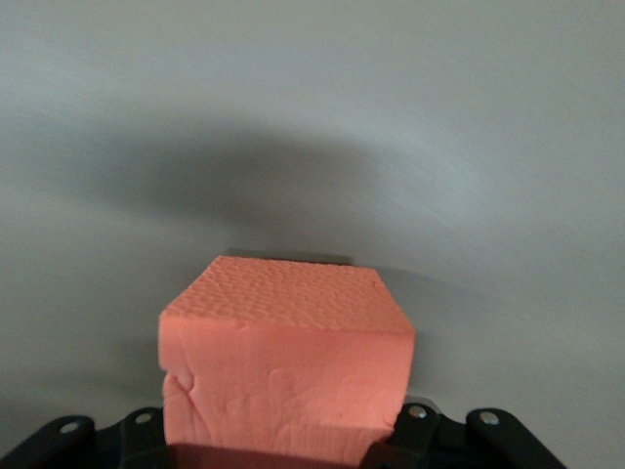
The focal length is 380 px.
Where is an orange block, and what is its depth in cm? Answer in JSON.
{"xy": [285, 356], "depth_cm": 8.7}
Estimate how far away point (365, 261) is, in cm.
15.9
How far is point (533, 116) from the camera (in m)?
0.149
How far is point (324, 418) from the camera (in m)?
0.091
